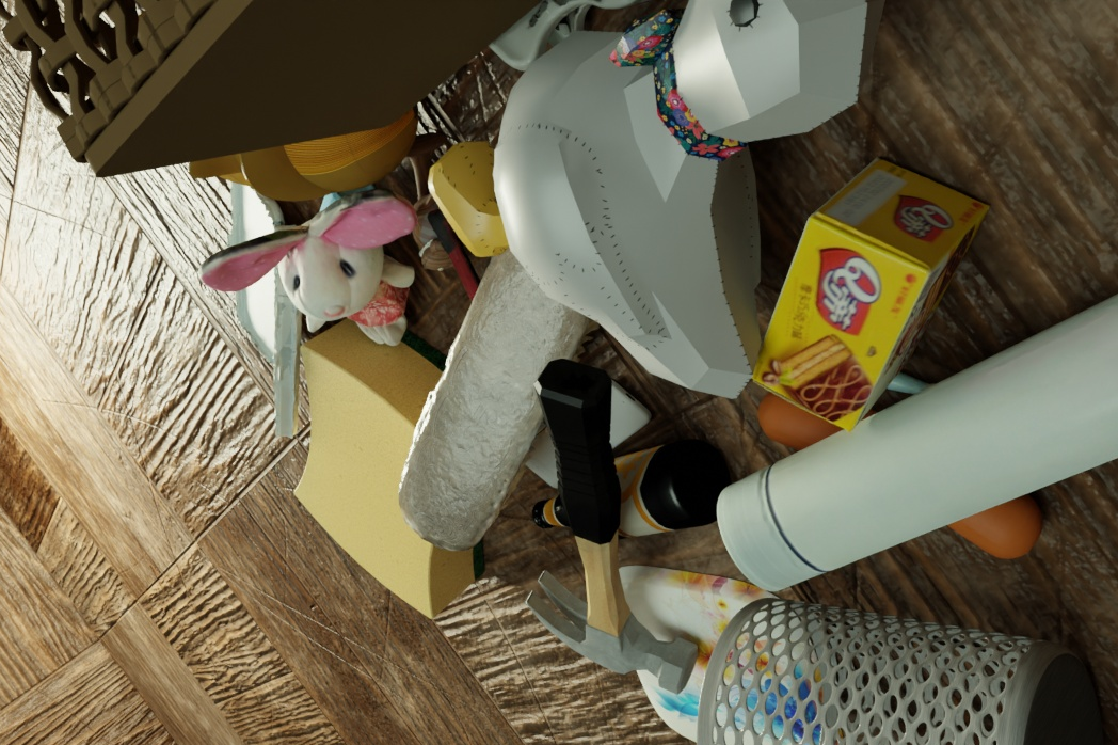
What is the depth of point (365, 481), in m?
0.860
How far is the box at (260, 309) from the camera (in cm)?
90.9
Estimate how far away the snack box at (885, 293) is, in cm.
49.4
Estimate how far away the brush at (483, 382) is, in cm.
68.8
